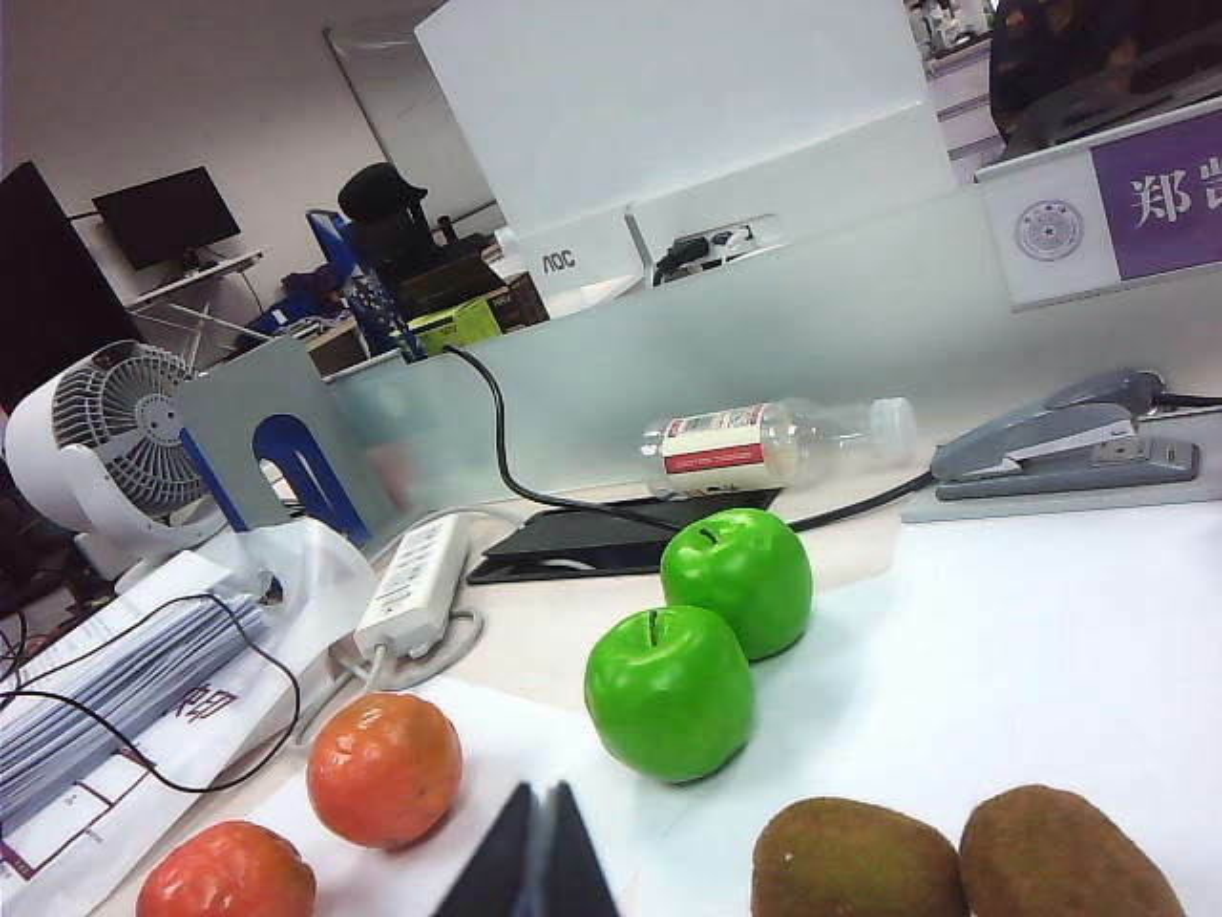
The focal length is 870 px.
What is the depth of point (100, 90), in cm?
370.7
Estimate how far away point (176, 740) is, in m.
0.627
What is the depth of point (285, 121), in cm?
432.2
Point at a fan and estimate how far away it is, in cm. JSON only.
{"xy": [96, 457], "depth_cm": 91.8}
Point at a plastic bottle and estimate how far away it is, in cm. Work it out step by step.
Pixel: (791, 440)
Endpoints: (640, 454), (914, 434)
Span in the image = √((914 - 640)² + (454 - 434)²) = 275 px
Physical span ≈ 20.6 cm
Distance = focal length × physical span / span in the image = 870 × 20.6 / 275 = 65.2 cm
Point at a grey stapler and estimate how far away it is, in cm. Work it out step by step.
Pixel: (1075, 440)
Endpoints: (1059, 391), (1067, 490)
Span in the image = √((1067 - 1059)² + (490 - 391)²) = 99 px
Physical span ≈ 5.6 cm
Distance = focal length × physical span / span in the image = 870 × 5.6 / 99 = 49.2 cm
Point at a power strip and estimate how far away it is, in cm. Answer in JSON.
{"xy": [405, 619], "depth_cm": 63.0}
